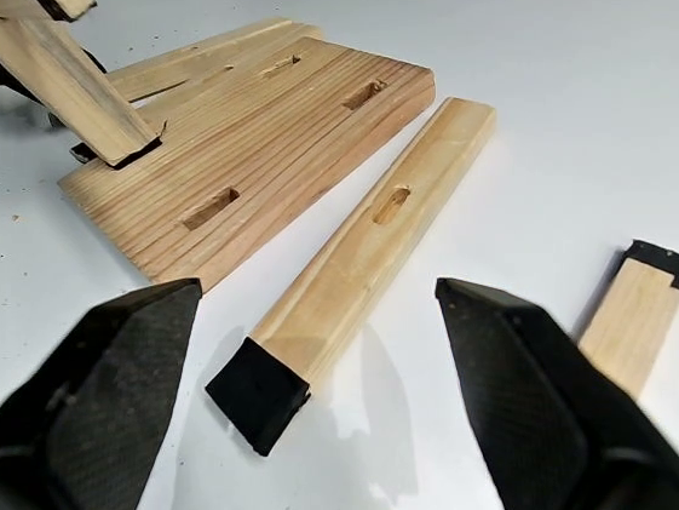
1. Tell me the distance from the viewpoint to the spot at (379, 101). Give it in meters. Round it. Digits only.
0.23
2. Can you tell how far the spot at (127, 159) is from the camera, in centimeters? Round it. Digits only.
22
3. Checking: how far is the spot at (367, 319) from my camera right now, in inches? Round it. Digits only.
7
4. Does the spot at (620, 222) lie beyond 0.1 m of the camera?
Yes.
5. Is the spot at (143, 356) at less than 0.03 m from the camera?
No.
